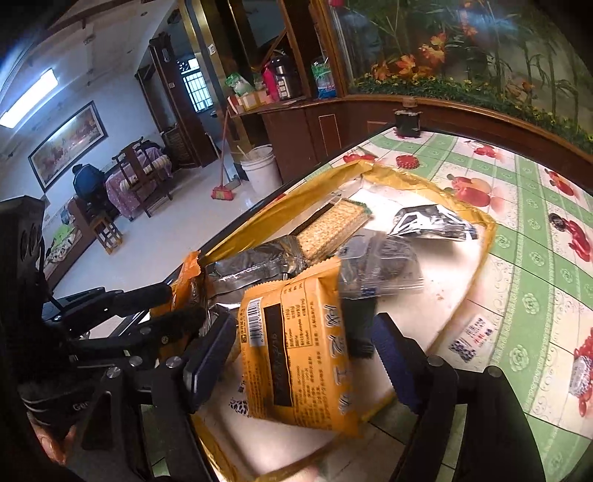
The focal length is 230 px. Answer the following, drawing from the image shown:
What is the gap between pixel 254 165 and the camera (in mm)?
1723

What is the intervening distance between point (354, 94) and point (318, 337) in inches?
55.45

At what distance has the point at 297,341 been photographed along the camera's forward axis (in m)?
0.114

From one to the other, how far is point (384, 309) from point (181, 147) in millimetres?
4156

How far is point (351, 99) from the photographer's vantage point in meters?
1.055

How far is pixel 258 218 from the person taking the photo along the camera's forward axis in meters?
0.225

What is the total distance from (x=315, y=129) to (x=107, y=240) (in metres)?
2.919

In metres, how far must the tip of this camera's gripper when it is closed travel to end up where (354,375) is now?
0.060

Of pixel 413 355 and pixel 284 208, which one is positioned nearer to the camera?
pixel 413 355

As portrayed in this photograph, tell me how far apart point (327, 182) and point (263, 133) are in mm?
1892

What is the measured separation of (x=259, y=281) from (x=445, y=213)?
0.505 ft

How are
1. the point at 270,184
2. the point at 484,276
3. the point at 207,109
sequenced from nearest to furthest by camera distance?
the point at 484,276
the point at 270,184
the point at 207,109

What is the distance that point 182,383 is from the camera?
64 mm

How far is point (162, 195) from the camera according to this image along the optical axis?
2781 millimetres

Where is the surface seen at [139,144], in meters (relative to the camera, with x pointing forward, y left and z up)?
(2.122, 2.094, 1.434)

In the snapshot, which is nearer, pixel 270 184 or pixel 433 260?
pixel 433 260

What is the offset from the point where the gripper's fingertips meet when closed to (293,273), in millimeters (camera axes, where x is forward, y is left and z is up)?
(54, 8, 22)

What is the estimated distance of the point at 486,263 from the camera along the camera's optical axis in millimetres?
172

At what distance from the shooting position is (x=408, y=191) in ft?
0.760

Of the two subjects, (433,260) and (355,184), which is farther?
(355,184)

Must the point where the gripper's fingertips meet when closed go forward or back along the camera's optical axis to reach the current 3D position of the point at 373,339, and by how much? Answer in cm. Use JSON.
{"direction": "back", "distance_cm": 2.6}

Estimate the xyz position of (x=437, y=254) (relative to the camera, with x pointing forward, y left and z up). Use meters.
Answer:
(0.191, -0.129, 0.001)

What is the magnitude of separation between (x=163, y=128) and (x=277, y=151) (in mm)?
3554

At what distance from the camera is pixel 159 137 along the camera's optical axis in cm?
354.6

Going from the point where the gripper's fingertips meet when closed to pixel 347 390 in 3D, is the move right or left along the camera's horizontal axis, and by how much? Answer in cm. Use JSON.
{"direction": "right", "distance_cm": 2.0}

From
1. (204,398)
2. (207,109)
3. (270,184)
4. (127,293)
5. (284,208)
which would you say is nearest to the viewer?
(204,398)

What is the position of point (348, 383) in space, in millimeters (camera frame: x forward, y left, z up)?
(96, -22, -61)
